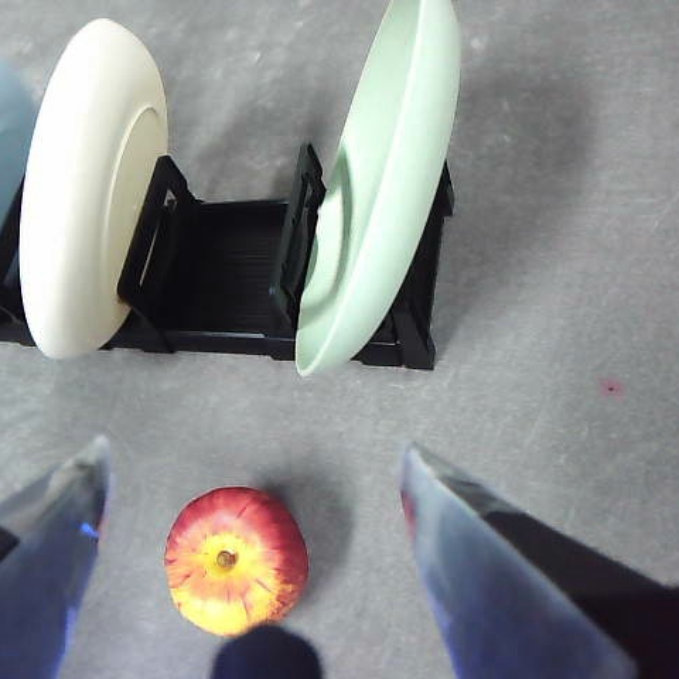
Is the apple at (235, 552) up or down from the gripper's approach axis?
down
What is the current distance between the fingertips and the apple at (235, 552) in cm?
19.0 centimetres
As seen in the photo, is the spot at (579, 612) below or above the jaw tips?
below
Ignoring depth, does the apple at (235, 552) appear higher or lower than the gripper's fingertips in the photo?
lower
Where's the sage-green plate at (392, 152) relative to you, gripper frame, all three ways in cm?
4.8 centimetres right, 5.2 centimetres up, 12.0 centimetres forward
